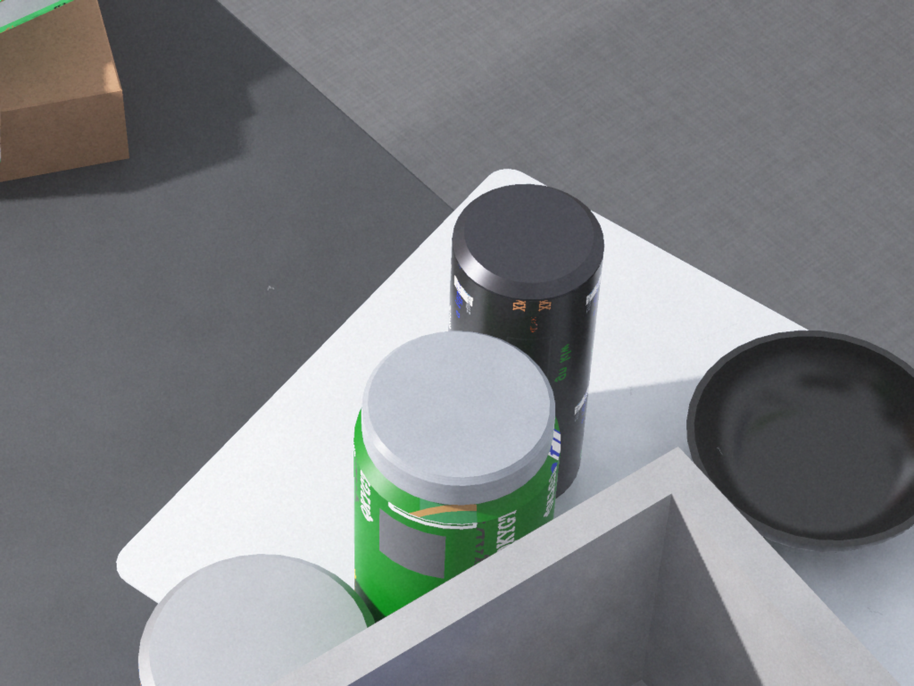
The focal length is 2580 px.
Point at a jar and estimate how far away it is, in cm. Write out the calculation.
Location: (448, 463)
Opposite edges: (353, 476), (557, 476)
Size in the image = 557 - 353 = 204 px
Physical size ≈ 6.9 cm
Distance = focal length × physical size / size in the image = 2580 × 6.9 / 204 = 87.3 cm
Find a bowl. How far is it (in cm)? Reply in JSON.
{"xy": [810, 439], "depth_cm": 100.1}
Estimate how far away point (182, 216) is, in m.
1.070
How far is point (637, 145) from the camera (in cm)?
229.2
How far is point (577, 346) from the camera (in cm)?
91.0
